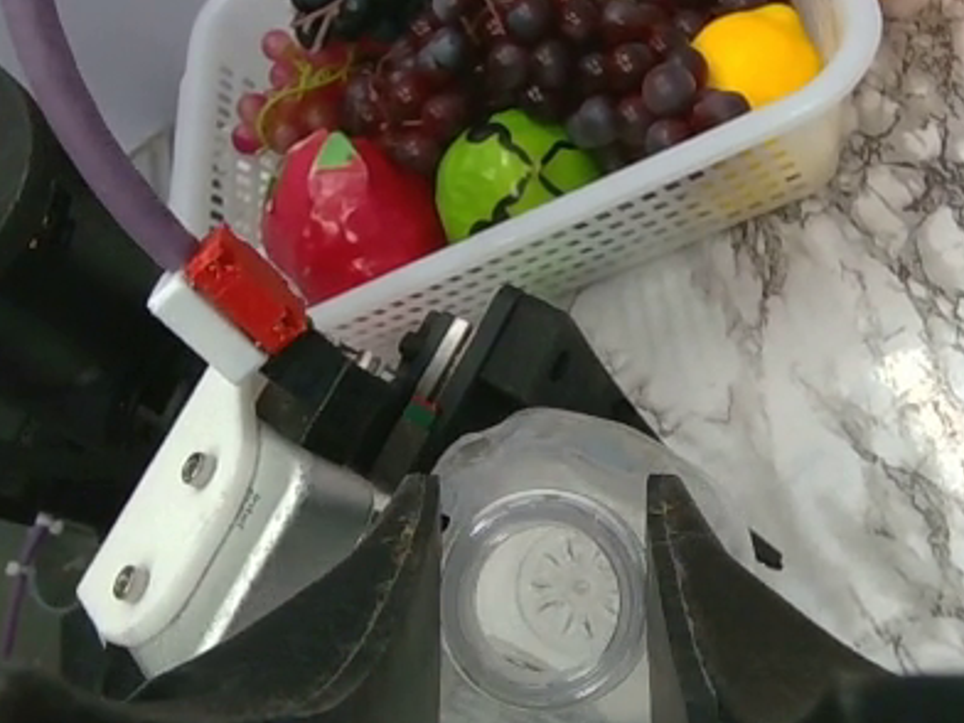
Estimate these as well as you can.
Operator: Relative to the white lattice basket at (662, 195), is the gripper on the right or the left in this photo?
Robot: left
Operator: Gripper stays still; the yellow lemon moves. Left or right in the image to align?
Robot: left
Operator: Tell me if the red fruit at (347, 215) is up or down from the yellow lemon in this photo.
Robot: down
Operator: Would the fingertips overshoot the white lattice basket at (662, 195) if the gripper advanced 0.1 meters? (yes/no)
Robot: no
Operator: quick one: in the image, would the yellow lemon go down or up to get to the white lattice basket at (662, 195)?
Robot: down
